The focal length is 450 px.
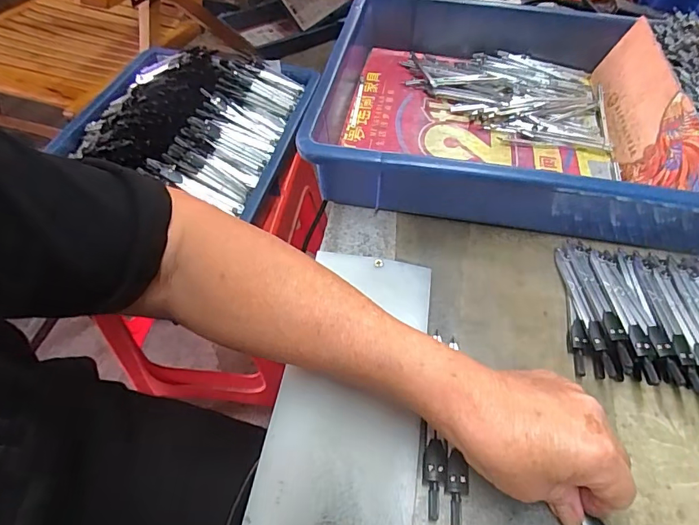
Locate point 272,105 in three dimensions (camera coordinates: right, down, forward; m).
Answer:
(-0.108, -0.228, 0.645)

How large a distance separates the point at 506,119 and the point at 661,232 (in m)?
0.183

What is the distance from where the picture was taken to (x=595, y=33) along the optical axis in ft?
1.498

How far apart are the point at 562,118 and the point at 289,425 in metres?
0.392

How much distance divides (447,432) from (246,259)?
0.473 feet

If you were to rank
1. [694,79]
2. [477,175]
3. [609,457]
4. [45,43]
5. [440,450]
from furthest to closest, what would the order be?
[45,43], [694,79], [477,175], [440,450], [609,457]

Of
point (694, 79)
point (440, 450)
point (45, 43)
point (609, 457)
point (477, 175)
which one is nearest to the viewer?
point (609, 457)

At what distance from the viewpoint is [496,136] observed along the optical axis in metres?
0.446

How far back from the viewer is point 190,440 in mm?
401

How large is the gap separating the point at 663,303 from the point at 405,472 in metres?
0.224

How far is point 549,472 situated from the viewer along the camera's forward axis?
22.5 centimetres

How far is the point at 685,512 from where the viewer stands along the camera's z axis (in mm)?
266

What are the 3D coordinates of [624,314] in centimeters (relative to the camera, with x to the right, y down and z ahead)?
(19.8, 3.7, 31.0)

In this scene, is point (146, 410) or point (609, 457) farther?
point (146, 410)

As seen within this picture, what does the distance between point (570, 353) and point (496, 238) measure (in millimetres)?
111

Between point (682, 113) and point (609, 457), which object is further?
point (682, 113)

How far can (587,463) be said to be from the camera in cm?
21.8

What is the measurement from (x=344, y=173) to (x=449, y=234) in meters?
0.107

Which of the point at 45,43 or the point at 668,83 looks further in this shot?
the point at 45,43

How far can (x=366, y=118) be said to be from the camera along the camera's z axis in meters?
0.463

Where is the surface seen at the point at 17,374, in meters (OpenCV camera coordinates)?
(-0.155, 0.051, 0.235)

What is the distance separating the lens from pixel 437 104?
47.3 cm

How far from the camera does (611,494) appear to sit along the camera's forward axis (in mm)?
225
